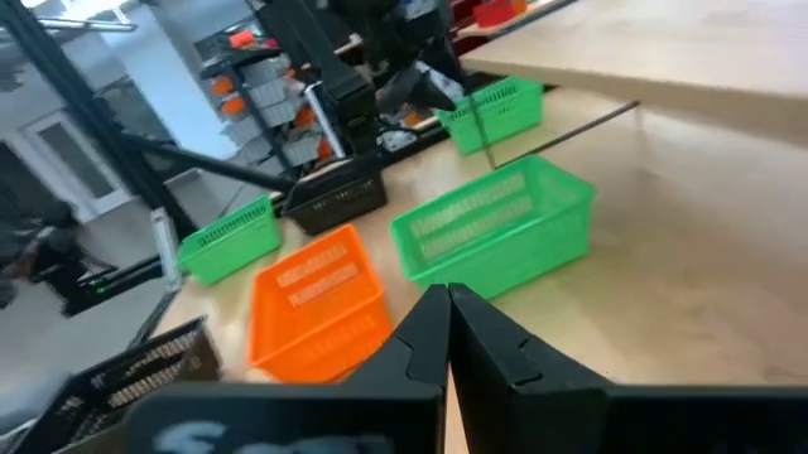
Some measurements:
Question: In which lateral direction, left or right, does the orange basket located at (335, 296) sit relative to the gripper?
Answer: left

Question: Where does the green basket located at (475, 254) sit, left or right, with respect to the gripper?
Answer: right

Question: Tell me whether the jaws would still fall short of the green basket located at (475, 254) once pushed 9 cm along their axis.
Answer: yes

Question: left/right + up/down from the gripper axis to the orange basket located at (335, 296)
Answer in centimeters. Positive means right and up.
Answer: (-8.3, -15.5)

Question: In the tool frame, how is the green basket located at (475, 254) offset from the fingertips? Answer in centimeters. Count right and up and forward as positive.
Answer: (3.9, -6.5, 17.2)

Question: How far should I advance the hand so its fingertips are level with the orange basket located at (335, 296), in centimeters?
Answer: 26.6

